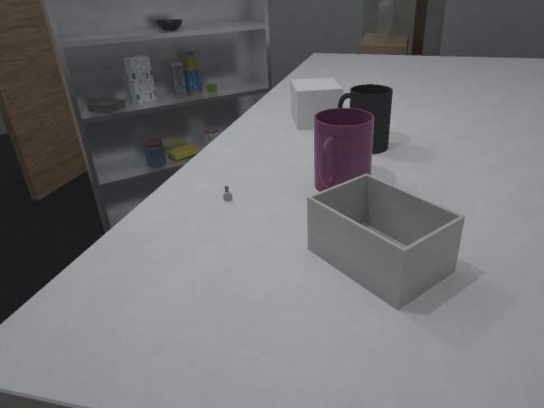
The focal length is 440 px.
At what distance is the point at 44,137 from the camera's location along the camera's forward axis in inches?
90.26

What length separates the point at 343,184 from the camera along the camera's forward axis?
54.6cm

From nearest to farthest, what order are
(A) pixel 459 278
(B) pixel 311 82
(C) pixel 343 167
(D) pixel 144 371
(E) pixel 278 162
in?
1. (D) pixel 144 371
2. (A) pixel 459 278
3. (C) pixel 343 167
4. (E) pixel 278 162
5. (B) pixel 311 82

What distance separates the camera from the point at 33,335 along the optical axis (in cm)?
45.4

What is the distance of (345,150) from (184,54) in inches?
56.60

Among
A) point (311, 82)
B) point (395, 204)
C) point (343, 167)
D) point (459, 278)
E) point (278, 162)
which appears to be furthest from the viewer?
point (311, 82)

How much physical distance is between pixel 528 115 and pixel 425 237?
742 mm

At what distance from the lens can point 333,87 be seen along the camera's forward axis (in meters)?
0.935

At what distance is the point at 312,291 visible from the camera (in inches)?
19.10

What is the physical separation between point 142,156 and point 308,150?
1294 millimetres

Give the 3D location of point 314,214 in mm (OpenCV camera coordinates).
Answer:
(51, 12, 519)

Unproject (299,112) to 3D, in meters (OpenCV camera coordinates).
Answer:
(0.059, -0.196, 0.937)

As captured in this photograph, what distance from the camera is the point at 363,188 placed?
1.872ft

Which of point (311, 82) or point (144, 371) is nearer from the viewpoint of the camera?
point (144, 371)

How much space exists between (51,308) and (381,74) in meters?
1.206

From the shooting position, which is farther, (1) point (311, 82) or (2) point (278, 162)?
(1) point (311, 82)

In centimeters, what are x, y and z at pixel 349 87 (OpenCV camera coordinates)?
(22.4, -33.6, 125.8)

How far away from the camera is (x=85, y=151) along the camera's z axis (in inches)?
66.83

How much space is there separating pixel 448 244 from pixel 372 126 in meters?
0.244

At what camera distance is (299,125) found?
0.951 metres

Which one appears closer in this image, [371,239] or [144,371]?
[144,371]

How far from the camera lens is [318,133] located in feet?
2.134

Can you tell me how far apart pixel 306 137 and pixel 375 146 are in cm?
16.2
